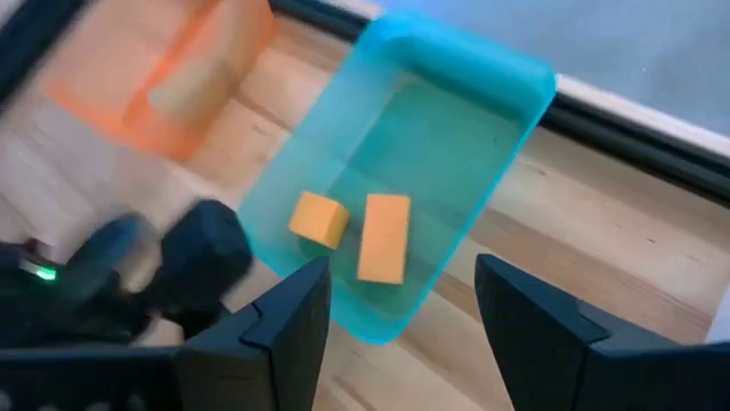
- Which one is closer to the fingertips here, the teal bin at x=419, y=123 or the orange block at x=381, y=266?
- The orange block.
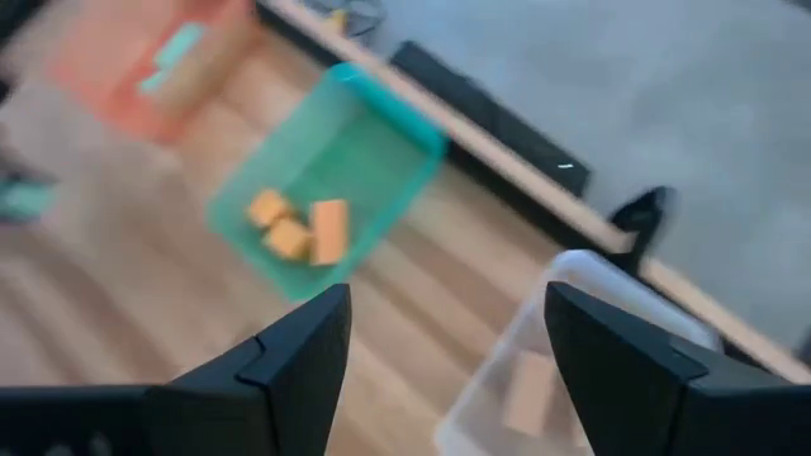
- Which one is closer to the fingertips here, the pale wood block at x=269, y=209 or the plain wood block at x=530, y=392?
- The plain wood block.
